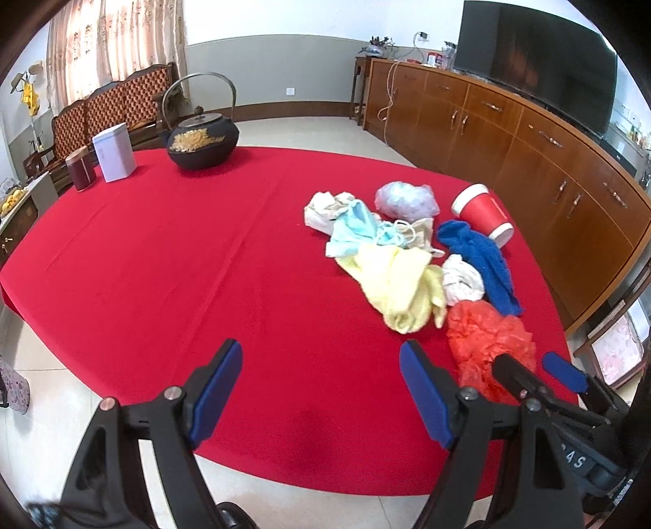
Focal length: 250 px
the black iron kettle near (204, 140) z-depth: 0.35 metres
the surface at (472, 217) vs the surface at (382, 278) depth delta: 0.10 metres
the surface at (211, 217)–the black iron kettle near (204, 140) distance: 0.17 metres
